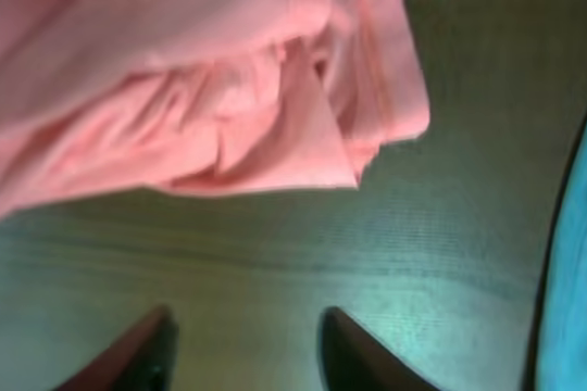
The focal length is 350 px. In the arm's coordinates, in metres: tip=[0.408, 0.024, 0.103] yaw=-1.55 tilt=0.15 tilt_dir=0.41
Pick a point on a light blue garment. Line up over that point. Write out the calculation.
Light blue garment: pixel (566, 373)
Spot straight below the gripper: (257, 199)
Gap right in the picture ≈ 0.188 m
Gap up in the picture ≈ -0.101 m
Picture right, in the arm's axes = (cos(yaw), sin(yaw)) = (cos(-1.55), sin(-1.55)) = (0.021, -1.000)
Picture up, in the arm's axes = (-sin(yaw), cos(yaw)) = (1.000, 0.021)
Move = gap right × picture right + gap up × picture up = 0.188 × (0.021, -1.000) + (-0.101) × (1.000, 0.021) = (-0.097, -0.190) m
Goal = tip + move = (0.408, 0.024) + (-0.097, -0.190) = (0.311, -0.166) m
Distance to move = √((-0.097)² + (-0.190)²) = 0.213 m
Lined up before the move (within 0.02 m)? 0.213 ≥ 0.02, so no
